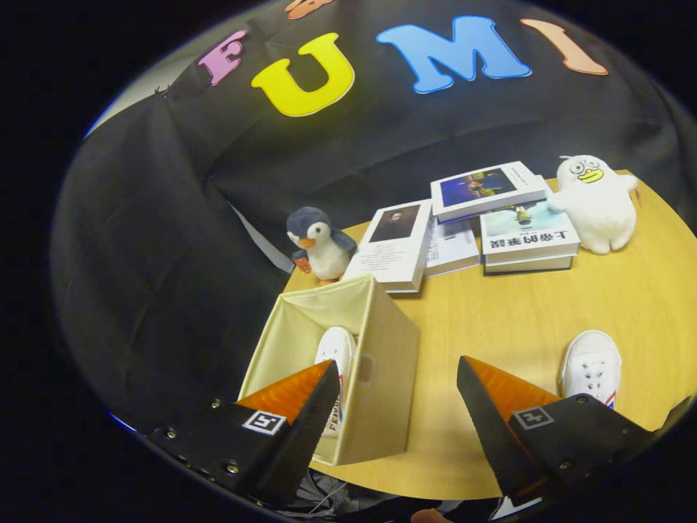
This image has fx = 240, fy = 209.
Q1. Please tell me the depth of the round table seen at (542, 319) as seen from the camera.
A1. 25.9 centimeters

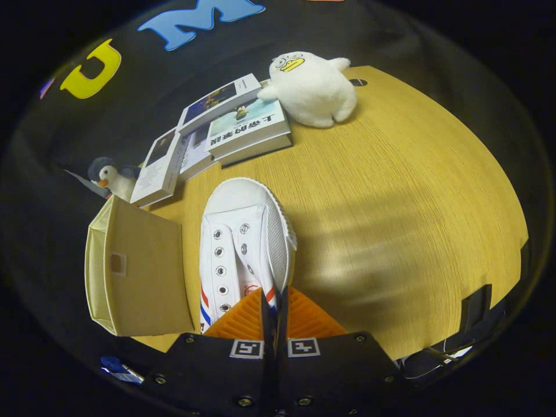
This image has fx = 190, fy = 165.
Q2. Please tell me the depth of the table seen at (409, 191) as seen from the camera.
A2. 23.2 centimeters

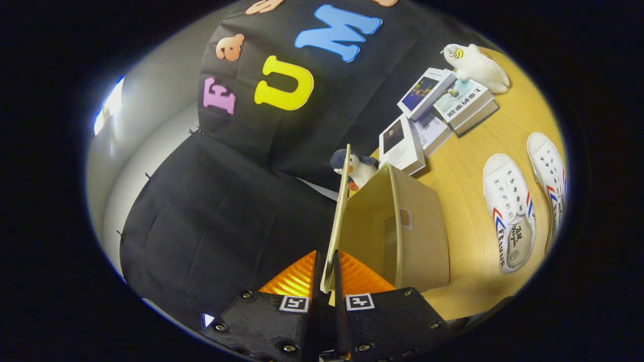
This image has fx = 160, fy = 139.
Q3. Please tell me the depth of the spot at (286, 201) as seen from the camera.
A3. 107.9 centimeters

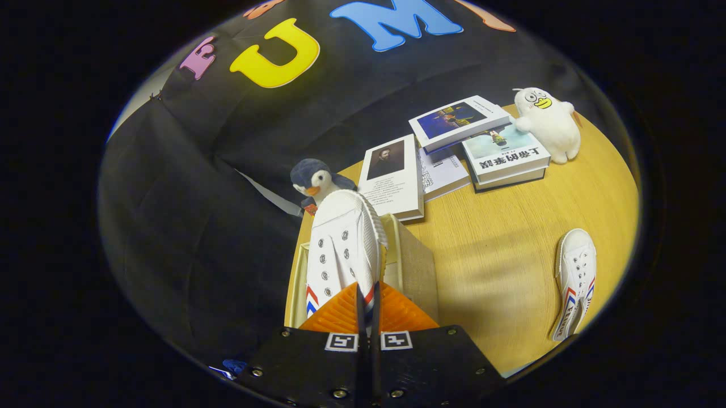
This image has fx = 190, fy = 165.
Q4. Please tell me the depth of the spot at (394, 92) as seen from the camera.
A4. 52.4 centimeters

